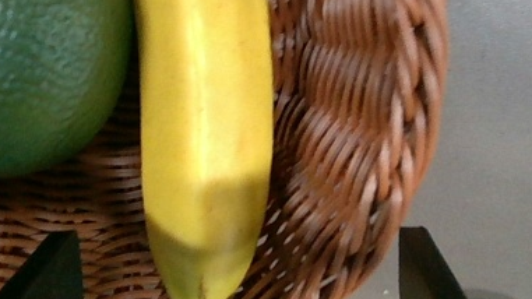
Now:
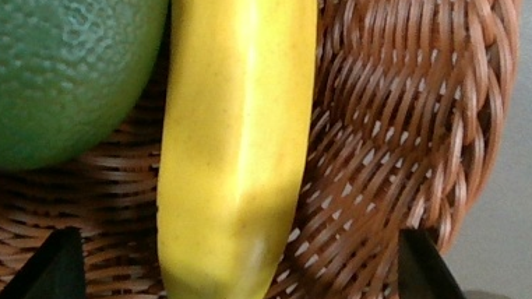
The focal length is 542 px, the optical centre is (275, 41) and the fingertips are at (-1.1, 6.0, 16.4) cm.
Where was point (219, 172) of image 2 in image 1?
[184, 163]
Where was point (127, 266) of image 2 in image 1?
[137, 252]
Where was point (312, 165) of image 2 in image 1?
[292, 147]
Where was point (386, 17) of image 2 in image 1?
[336, 5]
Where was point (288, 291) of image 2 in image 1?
[271, 266]
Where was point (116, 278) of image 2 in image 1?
[127, 263]
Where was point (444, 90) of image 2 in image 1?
[387, 69]
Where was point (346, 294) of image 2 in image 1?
[316, 266]
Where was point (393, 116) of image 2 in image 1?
[350, 97]
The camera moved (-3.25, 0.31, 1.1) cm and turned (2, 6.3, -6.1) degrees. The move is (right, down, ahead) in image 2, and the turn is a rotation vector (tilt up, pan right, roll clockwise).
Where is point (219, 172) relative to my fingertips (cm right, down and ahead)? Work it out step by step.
Match in image 1: (184, 163)
Lens distortion: small
With the camera's turn undone = (184, 163) rotated by (-2, -6.3, 6.1) degrees = (106, 173)
Shift in x = 106 - 219 = -113 px
Pixels from centre = 106 - 275 = -169 px
Depth = (focal length × move right - pixels from centre × move ahead) / shift = (542 × (-3.25) - (-169) × 1.1) / (-113) = (-1761.5 - (-185.9)) / (-113) = -1575.6 / (-113) = 13.9 cm
Right of the camera = (x - centre x) × depth / focal length = (219 - 275) × 13.9 / 542 = -1.4 cm
Down from the camera = (y - centre y) × depth / focal length = (172 - 41) × 13.9 / 542 = 3.4 cm
From the fingertips = (right, down, depth) - fingertips = (-1.4, 3.4, 13.9) - (-1.1, 6.0, 16.4) = (-0.3, -2.6, -2.5) cm
If I closed now, would that point be between the fingertips? no
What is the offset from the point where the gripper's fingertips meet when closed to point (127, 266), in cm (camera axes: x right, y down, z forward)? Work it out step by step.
Match in image 1: (137, 252)
Lens distortion: small
With the camera's turn undone = (137, 252) rotated by (-2, -6.3, 6.1) degrees = (45, 263)
Shift in x = 45 - 127 = -82 px
Pixels from centre = 45 - 275 = -230 px
Depth = (focal length × move right - pixels from centre × move ahead) / shift = (542 × (-3.25) - (-230) × 1.1) / (-82) = (-1761.5 - (-253)) / (-82) = -1508.5 / (-82) = 18.4 cm
Right of the camera = (x - centre x) × depth / focal length = (127 - 275) × 18.4 / 542 = -5.0 cm
Down from the camera = (y - centre y) × depth / focal length = (266 - 41) × 18.4 / 542 = 7.6 cm
From the fingertips = (right, down, depth) - fingertips = (-5.0, 7.6, 18.4) - (-1.1, 6.0, 16.4) = (-3.9, 1.6, 2.0) cm
If I closed now, would that point be between the fingertips? no
